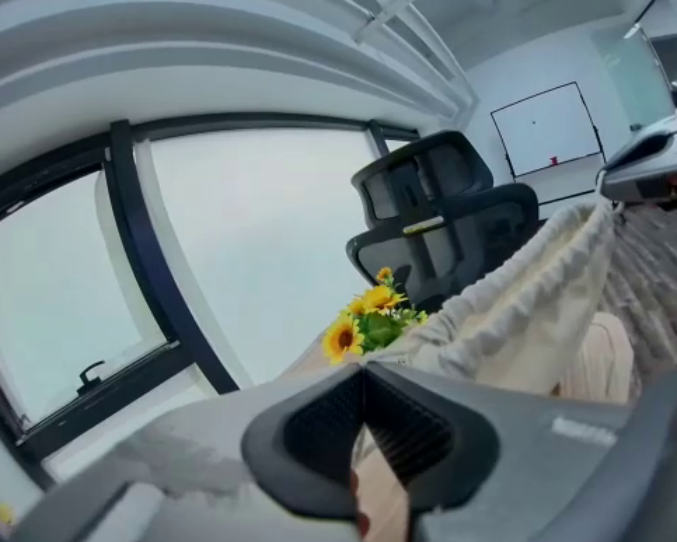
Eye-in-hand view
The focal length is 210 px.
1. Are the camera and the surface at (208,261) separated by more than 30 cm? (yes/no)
yes
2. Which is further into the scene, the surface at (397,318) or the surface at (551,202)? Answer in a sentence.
Of the two, the surface at (397,318) and the surface at (551,202), the farther is the surface at (551,202).
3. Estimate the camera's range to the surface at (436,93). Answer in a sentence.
The range from the camera to the surface at (436,93) is 165.4 cm.
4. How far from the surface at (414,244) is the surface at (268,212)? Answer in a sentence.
Going straight from the surface at (268,212) to the surface at (414,244) covers 74.8 cm.
